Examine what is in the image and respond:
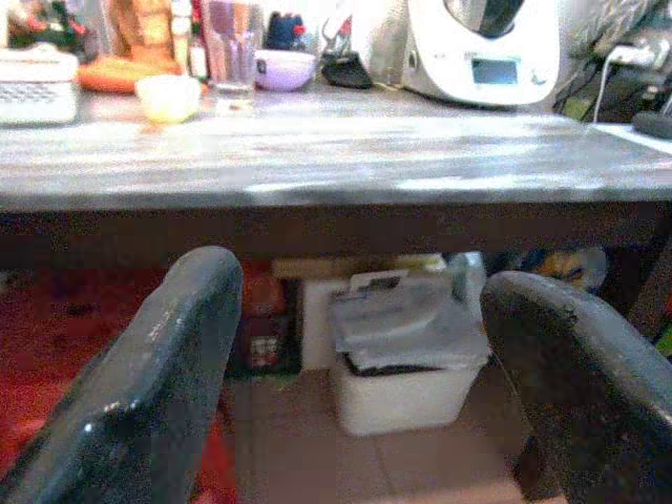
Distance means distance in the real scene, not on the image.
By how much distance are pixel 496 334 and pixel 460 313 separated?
917 millimetres

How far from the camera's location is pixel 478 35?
0.79 metres

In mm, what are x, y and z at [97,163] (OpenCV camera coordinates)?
(-229, -82, 397)

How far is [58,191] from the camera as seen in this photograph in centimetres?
33.9

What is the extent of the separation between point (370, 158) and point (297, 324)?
68.1cm

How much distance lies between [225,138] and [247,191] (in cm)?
16.4

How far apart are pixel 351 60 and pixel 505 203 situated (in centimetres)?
58.9

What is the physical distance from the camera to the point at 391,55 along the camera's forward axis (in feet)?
3.13

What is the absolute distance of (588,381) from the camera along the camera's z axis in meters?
0.07

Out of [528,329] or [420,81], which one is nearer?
[528,329]

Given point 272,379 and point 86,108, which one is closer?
point 86,108

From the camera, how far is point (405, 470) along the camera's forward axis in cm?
90.3

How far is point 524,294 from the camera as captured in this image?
8.9 centimetres

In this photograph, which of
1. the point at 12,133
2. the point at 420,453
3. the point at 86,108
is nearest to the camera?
the point at 12,133

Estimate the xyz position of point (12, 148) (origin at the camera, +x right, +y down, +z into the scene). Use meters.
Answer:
(-0.325, -0.101, 0.417)

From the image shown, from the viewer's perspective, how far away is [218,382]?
8.7 cm

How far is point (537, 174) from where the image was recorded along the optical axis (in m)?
0.46

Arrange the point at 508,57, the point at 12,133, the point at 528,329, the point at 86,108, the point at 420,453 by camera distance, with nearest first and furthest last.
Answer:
the point at 528,329 < the point at 12,133 < the point at 86,108 < the point at 508,57 < the point at 420,453

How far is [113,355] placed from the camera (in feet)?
0.20

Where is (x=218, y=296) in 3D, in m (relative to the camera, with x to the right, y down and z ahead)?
(-0.024, 0.009, 0.084)

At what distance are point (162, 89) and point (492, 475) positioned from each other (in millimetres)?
949

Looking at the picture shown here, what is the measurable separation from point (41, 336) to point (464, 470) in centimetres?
83.0
